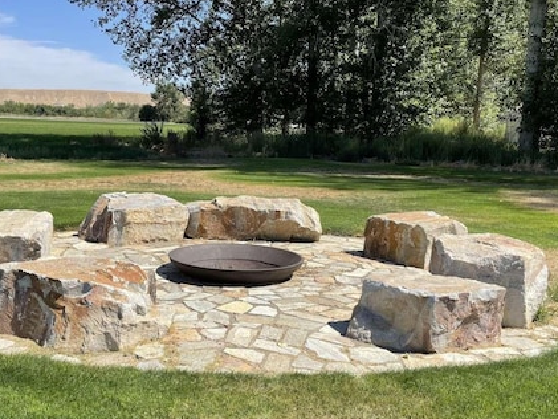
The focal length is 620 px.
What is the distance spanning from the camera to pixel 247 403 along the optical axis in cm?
336

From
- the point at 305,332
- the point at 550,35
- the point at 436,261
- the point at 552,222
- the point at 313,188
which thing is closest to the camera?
the point at 305,332

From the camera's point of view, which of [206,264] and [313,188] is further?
[313,188]

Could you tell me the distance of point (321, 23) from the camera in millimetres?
22163

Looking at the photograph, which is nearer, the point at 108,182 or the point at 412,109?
the point at 108,182

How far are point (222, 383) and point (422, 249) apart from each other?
12.1 ft

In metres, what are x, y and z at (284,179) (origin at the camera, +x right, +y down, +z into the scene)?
(0.12, -0.69, 14.64)

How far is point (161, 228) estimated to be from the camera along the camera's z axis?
7.52 m

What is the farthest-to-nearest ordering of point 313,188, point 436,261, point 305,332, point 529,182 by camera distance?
point 529,182 → point 313,188 → point 436,261 → point 305,332

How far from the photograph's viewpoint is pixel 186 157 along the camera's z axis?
2235cm

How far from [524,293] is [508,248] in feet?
1.47

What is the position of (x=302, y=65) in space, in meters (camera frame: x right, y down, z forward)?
(0.89, -5.46, 23.93)

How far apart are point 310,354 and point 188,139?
2106 centimetres

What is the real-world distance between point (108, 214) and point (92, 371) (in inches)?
153

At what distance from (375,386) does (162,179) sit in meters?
11.0

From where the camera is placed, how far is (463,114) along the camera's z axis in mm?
28922

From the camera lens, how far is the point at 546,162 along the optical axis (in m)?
18.9

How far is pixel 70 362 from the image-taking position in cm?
382

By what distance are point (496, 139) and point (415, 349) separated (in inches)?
688

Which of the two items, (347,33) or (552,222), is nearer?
(552,222)

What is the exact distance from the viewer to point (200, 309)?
506 centimetres

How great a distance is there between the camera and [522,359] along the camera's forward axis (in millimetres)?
4271

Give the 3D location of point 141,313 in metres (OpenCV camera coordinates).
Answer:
(-0.96, 0.72, 4.25)
